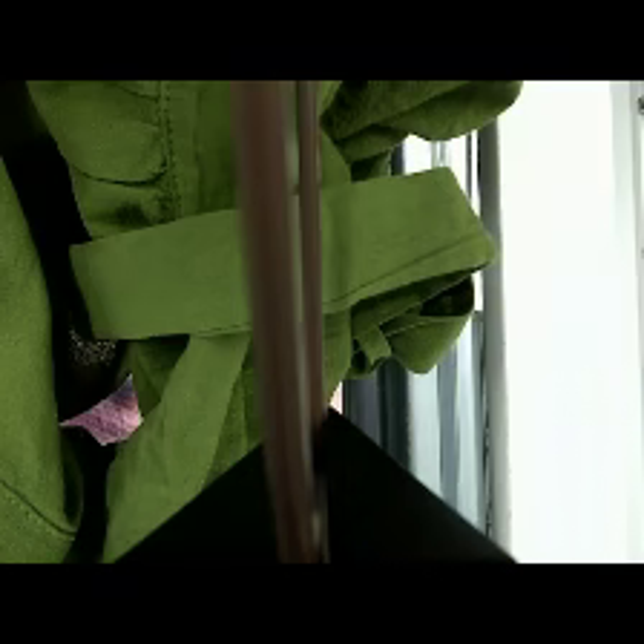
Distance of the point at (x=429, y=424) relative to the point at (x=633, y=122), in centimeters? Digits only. 17.5
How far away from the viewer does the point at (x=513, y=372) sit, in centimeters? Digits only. 31.3
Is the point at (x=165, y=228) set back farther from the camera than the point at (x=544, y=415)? No
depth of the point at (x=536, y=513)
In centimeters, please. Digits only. 31.5
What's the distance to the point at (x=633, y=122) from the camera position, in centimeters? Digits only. 32.8
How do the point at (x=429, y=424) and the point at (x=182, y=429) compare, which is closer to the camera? point at (x=182, y=429)
